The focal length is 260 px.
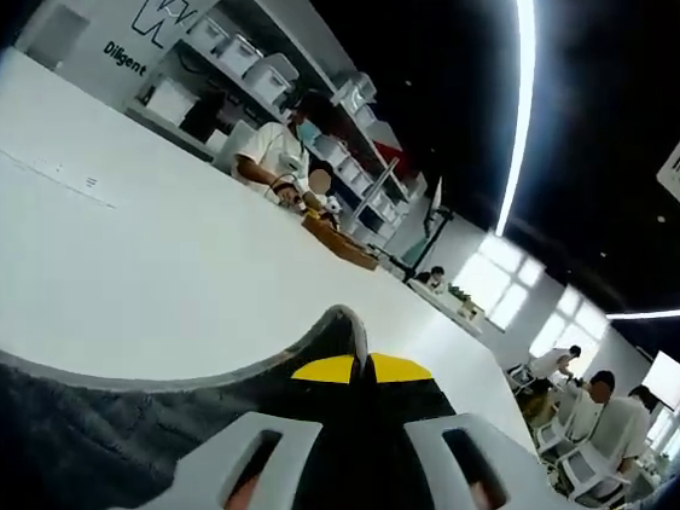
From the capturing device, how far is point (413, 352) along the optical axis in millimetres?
435

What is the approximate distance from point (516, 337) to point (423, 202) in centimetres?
377.2

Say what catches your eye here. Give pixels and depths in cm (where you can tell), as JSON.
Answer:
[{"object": "grey towel", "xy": [126, 429]}, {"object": "white table", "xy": [150, 255], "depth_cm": 17.9}, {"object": "wooden box", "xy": [341, 245], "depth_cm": 93.2}]

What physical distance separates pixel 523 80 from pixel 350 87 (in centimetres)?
165.8

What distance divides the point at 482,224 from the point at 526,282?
1.689 m

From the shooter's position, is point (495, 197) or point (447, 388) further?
point (495, 197)

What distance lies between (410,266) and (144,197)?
181.3 centimetres

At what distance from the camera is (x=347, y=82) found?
6.808 feet

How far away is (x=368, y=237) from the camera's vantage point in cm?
437.0

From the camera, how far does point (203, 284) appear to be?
0.690 ft

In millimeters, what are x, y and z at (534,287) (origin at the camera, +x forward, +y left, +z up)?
(4479, -4302, -782)

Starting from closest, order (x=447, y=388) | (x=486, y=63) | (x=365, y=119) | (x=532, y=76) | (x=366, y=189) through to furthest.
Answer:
1. (x=447, y=388)
2. (x=532, y=76)
3. (x=486, y=63)
4. (x=365, y=119)
5. (x=366, y=189)

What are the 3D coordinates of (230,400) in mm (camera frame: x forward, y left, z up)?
(125, 67, -87)

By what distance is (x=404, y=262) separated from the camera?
186.7 cm

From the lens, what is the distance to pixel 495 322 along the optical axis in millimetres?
4684

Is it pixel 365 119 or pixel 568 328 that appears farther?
pixel 568 328

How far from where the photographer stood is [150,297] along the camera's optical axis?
14.3cm

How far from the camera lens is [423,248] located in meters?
1.856
